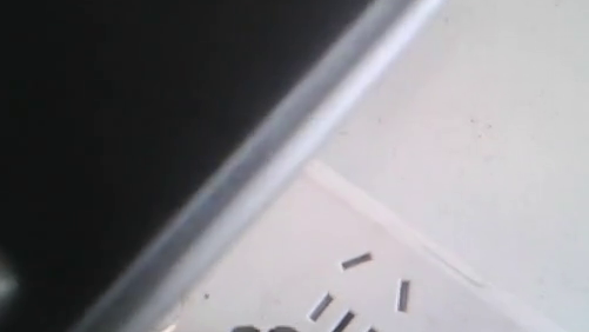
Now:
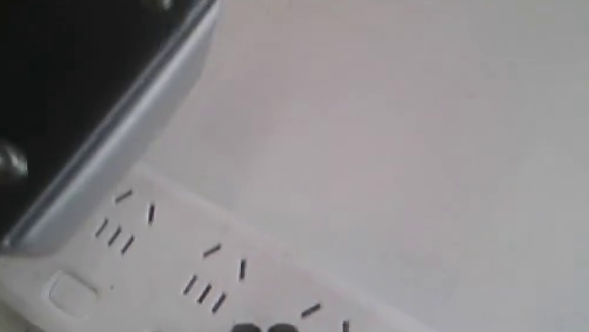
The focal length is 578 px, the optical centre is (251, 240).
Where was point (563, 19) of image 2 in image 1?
out of view
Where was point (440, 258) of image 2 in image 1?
out of view
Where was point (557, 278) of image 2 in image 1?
out of view
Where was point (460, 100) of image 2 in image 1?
out of view
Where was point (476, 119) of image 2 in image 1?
out of view
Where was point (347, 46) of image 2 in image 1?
out of view
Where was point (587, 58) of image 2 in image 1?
out of view
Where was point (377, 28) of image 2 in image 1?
out of view
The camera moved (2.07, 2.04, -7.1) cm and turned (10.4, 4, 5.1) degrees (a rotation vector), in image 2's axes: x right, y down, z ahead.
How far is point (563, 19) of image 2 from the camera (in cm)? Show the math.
In image 1: out of view, so can't triangulate
Depth by eye ≈ 27.0 cm
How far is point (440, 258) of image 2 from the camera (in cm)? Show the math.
In image 1: out of view, so can't triangulate
Depth by eye ≈ 23.1 cm
